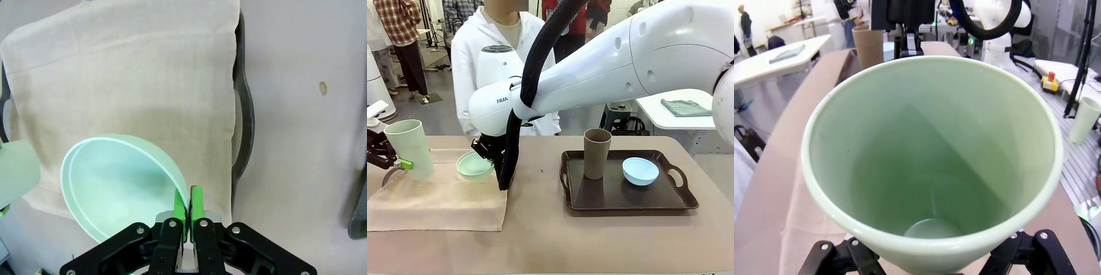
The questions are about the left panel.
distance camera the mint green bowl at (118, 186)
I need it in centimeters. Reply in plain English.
The estimated depth of the mint green bowl at (118, 186) from the camera is 17.5 cm.
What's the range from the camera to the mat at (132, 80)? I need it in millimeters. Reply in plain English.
In camera coordinates, the mat at (132, 80) has a depth of 233 mm.
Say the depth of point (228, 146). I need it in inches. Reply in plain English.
Looking through the camera, point (228, 146) is about 8.7 in away.
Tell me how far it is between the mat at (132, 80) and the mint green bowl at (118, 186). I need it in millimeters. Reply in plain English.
The Euclidean distance from the mat at (132, 80) to the mint green bowl at (118, 186) measures 126 mm.
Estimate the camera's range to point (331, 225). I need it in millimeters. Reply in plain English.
The distance from the camera to point (331, 225) is 240 mm.
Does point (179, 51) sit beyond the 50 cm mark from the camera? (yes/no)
No.
